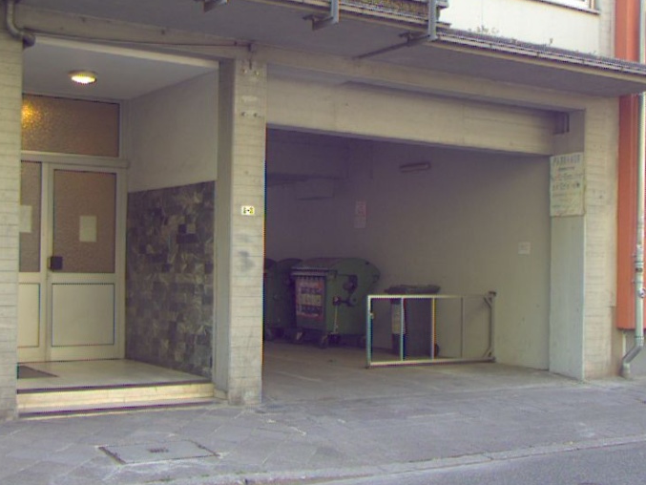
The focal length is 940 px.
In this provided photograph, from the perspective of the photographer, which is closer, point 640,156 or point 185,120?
point 185,120

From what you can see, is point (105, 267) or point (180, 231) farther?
point (105, 267)

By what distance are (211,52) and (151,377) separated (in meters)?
3.20

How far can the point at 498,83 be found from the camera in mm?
11655

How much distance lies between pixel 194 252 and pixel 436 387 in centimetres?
314

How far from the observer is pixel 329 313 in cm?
1530

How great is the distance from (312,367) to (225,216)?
2.92m

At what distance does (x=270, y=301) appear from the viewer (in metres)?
16.5

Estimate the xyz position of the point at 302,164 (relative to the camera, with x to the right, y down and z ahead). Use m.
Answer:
(-0.38, -1.29, 16.28)

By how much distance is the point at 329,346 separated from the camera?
47.7 feet

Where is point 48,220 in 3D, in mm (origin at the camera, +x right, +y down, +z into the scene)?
(-3259, -257, 10852)

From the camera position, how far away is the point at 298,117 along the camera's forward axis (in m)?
10.6

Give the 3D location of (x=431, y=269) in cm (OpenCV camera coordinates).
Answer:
(165, 41, 1488)

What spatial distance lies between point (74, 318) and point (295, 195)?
7568 mm

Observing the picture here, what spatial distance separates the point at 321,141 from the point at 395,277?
9.81 feet

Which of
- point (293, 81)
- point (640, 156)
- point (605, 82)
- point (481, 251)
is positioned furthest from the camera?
point (481, 251)

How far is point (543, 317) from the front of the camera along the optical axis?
42.3 ft

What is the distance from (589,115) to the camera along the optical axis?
41.4 feet

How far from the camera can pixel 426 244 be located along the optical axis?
15014 millimetres

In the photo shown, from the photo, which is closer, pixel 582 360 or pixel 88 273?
pixel 88 273

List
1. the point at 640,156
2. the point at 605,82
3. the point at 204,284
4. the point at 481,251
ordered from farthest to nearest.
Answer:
the point at 481,251 → the point at 640,156 → the point at 605,82 → the point at 204,284

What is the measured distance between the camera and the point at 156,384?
9.21 m

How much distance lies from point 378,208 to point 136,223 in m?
5.68
